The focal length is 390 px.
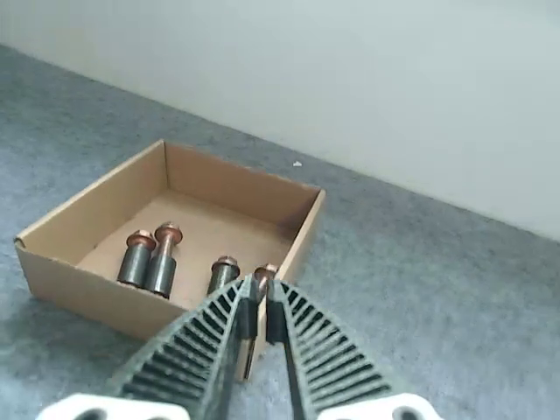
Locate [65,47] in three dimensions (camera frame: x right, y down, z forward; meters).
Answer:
(-0.312, -0.226, 0.549)

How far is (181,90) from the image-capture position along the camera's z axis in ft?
1.657

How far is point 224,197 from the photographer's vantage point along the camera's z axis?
357 mm

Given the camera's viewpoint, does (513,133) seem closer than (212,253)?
No

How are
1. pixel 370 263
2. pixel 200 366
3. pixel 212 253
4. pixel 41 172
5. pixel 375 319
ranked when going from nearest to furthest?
pixel 200 366 → pixel 375 319 → pixel 212 253 → pixel 370 263 → pixel 41 172

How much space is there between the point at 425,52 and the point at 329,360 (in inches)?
13.75

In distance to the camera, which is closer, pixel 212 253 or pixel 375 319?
pixel 375 319

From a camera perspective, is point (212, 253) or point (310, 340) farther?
point (212, 253)

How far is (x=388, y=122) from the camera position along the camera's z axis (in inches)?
16.30

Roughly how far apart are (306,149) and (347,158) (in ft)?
0.169

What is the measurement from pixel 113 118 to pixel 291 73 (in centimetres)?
22.3

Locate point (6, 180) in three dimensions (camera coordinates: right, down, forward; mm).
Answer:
(-250, -26, 349)

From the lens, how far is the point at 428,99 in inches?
15.17

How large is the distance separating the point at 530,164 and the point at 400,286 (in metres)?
0.184

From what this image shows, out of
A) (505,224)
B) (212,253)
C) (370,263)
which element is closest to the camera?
(212,253)

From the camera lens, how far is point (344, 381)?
8.3 cm

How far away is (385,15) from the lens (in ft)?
1.190

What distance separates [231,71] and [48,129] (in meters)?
0.211

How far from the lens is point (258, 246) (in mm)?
330

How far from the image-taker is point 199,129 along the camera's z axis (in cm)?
48.7

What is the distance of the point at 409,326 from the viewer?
28.8 cm

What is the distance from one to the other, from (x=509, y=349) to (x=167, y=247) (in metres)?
0.259

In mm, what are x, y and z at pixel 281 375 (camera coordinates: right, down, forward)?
(-5, 100, 239)
